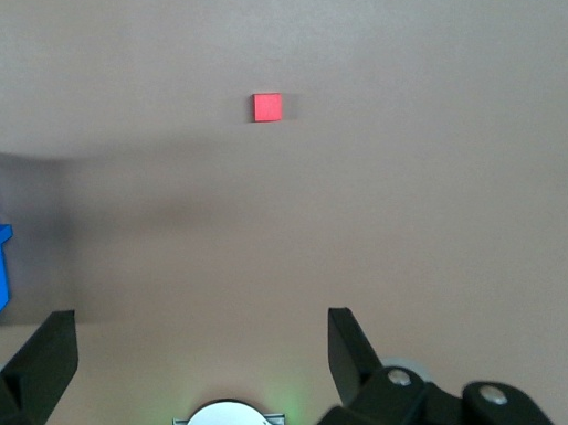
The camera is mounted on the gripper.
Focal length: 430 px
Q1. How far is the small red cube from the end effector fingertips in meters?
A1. 0.431m.

